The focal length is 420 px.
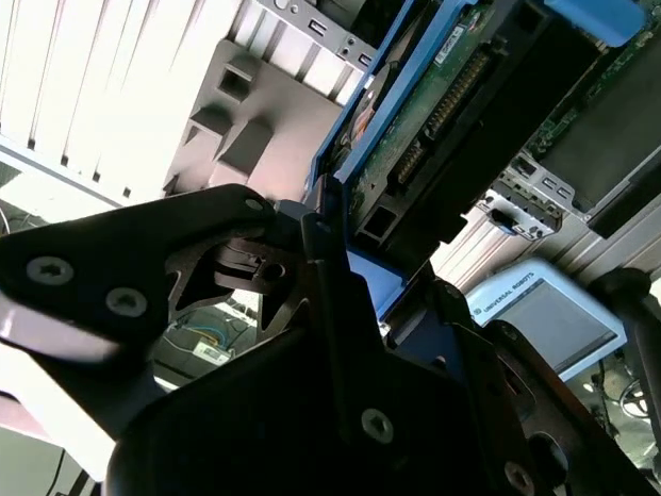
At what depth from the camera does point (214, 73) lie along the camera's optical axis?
1.454 feet

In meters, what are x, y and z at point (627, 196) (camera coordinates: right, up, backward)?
(0.227, 0.039, -0.317)

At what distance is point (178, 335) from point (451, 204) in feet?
6.122

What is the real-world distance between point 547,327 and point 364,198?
0.540m

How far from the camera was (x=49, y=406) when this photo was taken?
0.066 m

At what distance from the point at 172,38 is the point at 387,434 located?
1.558 feet

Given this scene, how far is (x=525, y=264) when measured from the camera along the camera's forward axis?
52.3 cm

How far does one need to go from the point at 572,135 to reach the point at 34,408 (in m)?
0.491

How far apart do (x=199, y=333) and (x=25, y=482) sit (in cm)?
85.6

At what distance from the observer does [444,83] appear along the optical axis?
0.385 ft

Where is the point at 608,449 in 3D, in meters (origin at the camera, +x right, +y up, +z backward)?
(0.064, -0.047, -0.096)

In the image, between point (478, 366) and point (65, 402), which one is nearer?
point (65, 402)

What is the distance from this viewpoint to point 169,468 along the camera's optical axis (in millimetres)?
54

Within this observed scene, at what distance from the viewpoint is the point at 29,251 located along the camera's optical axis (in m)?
0.069

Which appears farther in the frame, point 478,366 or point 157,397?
point 478,366

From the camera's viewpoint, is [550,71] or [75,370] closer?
[75,370]

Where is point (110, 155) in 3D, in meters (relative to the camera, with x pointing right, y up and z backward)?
(-0.267, 0.112, -0.508)

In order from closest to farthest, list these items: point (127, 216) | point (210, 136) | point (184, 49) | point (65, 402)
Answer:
point (65, 402), point (127, 216), point (184, 49), point (210, 136)

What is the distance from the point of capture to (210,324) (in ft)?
5.761

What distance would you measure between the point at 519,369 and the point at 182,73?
457mm

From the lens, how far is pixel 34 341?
0.064m

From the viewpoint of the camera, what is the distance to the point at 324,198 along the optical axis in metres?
0.138

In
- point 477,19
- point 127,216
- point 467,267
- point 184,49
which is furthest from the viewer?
point 467,267
